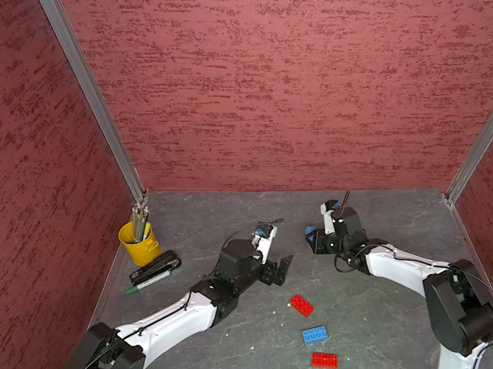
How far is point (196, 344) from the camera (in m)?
0.875
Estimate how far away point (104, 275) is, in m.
1.043
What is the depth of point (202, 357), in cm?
85.7
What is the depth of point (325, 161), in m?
1.144
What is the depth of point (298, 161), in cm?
115.0
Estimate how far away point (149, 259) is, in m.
0.995
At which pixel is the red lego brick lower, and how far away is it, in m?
(319, 360), 0.838 m
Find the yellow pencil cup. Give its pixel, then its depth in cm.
(142, 252), 97.8 cm
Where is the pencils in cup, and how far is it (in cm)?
(140, 219), 94.4 cm
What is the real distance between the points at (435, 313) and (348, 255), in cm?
24.7
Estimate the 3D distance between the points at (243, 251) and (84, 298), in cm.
58.5
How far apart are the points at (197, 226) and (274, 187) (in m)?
0.324
